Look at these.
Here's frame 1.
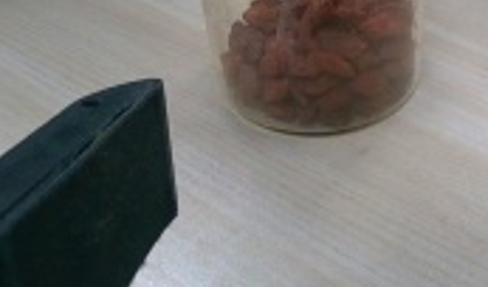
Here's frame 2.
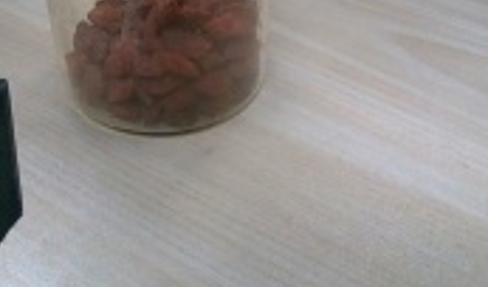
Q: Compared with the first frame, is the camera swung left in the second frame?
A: No
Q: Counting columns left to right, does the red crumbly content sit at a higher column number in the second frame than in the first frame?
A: No
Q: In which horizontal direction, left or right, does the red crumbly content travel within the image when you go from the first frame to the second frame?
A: Left
